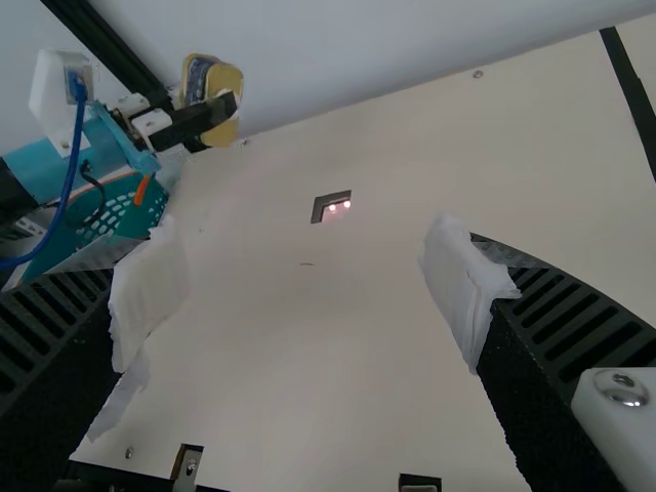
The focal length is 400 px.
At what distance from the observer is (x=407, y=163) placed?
57.1 cm

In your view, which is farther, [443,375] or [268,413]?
[268,413]

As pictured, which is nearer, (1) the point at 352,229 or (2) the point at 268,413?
(2) the point at 268,413

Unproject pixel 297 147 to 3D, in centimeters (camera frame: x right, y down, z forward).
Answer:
(-5.4, -17.2, 70.3)

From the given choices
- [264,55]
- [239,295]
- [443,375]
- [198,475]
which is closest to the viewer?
[443,375]

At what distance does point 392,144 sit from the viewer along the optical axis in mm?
604

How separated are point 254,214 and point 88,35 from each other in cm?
41.6

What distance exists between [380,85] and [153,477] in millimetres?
679

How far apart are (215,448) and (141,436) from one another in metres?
0.13

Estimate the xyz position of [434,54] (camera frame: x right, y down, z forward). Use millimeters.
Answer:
(170, -307, 644)

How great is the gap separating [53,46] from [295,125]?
1.545ft

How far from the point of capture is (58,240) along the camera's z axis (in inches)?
34.28

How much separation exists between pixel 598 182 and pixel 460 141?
17.6cm

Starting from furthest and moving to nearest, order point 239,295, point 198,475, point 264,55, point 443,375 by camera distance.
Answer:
point 264,55
point 239,295
point 198,475
point 443,375

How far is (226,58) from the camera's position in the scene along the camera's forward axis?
0.71 meters

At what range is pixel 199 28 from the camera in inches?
26.47

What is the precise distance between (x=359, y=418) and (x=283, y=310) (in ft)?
0.58

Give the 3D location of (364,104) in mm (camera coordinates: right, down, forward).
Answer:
(61, -240, 683)

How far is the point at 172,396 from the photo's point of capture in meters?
0.55

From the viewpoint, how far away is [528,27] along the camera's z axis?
0.59m

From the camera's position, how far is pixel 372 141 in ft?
2.05

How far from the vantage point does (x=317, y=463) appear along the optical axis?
0.42m

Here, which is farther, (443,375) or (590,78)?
(590,78)
